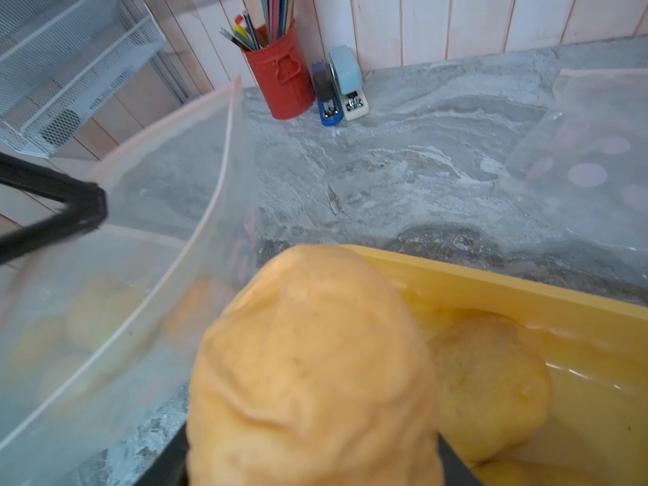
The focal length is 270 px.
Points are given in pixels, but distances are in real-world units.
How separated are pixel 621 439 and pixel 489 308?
0.337 feet

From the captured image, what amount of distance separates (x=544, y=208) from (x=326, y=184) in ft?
0.809

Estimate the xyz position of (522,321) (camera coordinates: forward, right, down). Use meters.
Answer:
(0.217, 0.149, 0.056)

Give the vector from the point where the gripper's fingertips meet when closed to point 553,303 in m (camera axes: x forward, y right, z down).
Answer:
(0.091, 0.154, -0.013)

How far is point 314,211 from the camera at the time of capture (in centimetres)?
37.2

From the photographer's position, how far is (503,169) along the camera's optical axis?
32.1 centimetres

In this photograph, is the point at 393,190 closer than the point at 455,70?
Yes

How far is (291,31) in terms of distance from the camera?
421 mm

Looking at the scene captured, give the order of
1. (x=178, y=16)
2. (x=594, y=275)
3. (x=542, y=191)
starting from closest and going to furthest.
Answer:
(x=594, y=275)
(x=542, y=191)
(x=178, y=16)

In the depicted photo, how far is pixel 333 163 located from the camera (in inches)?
16.16

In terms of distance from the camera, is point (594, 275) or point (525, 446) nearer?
point (525, 446)

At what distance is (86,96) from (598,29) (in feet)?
2.583

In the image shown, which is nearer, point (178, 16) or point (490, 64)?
point (490, 64)

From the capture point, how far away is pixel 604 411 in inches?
7.93

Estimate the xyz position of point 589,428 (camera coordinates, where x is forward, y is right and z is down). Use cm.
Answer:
(19.9, 18.0, 11.8)

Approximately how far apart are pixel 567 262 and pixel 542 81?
25.2 centimetres

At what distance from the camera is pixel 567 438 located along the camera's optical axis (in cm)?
20.0

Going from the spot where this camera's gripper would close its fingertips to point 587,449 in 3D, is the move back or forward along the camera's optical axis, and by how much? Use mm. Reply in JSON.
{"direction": "forward", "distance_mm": 99}

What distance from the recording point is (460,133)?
367mm

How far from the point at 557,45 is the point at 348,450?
1.810ft

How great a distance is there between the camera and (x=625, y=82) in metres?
0.335

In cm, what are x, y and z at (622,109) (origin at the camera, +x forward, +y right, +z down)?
(31.8, 32.5, -13.5)

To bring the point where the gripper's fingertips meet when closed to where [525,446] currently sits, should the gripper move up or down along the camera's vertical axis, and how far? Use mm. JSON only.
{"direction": "down", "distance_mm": 84}

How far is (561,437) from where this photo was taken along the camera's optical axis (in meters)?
0.200

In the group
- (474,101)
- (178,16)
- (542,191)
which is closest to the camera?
(542,191)

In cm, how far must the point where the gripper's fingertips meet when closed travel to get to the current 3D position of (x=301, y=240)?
26.4

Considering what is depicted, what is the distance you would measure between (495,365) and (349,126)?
367mm
